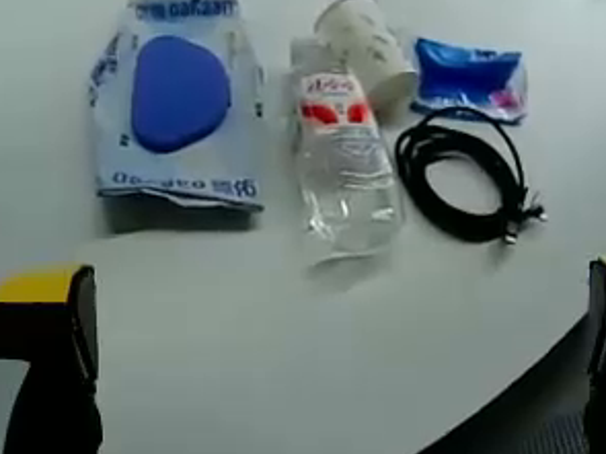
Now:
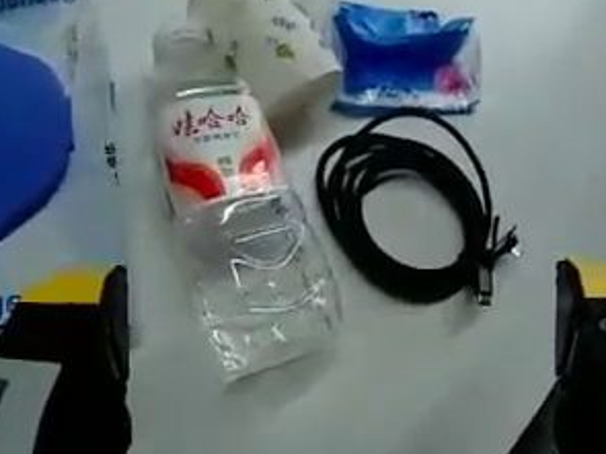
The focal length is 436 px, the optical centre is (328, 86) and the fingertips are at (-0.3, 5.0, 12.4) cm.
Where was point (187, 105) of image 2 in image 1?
[317, 76]
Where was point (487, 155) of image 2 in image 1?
[524, 150]
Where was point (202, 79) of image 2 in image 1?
[324, 69]
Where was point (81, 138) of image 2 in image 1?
[236, 99]
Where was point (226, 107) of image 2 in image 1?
[342, 79]
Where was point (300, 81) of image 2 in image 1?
[390, 75]
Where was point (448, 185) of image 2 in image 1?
[492, 167]
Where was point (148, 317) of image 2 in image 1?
[267, 214]
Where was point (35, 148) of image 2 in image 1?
[202, 102]
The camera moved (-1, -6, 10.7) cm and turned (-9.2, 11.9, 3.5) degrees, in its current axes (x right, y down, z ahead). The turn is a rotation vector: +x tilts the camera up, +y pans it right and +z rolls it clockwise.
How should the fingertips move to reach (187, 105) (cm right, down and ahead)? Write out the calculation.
Same point in image 1: (317, 76)
Lens distortion: small
With the camera's turn undone = (317, 76) rotated by (9.2, -11.9, -3.5) degrees = (221, 7)
Parallax in y = 7 - 105 = -98 px
Pixels from centre = 7 - 86 = -79 px
Depth = (focal length * move down - pixels from centre * move ahead) / parallax = (436 * (-6) - (-79) * 10.7) / (-98) = (-2616 - (-845.3)) / (-98) = -1770.7 / (-98) = 18.1 cm
Right of the camera ≈ -6.1 cm
Down from the camera ≈ 0.8 cm
Offset = (right, down, depth) - fingertips = (-6.1, 0.8, 18.1) - (-0.3, 5.0, 12.4) = (-5.8, -4.2, 5.7) cm
Would the fingertips close on that exact spot? no
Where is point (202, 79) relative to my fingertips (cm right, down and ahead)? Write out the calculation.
Same point in image 1: (324, 69)
Lens distortion: small
With the camera's turn undone = (324, 69) rotated by (9.2, -11.9, -3.5) degrees = (227, -1)
Parallax in y = -1 - 79 = -80 px
Pixels from centre = -1 - 86 = -87 px
Depth = (focal length * move down - pixels from centre * move ahead) / parallax = (436 * (-6) - (-87) * 10.7) / (-80) = (-2616 - (-930.9)) / (-80) = -1685.1 / (-80) = 21.1 cm
Right of the camera ≈ -6.3 cm
Down from the camera ≈ -0.4 cm
Offset = (right, down, depth) - fingertips = (-6.3, -0.4, 21.1) - (-0.3, 5.0, 12.4) = (-6.0, -5.4, 8.7) cm
Would the fingertips close on that exact spot? no
